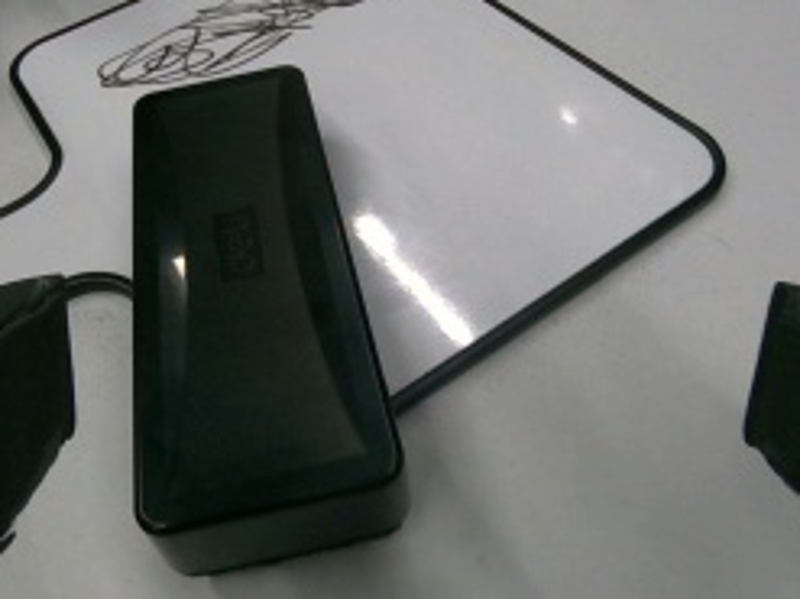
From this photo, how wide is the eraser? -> 48 mm
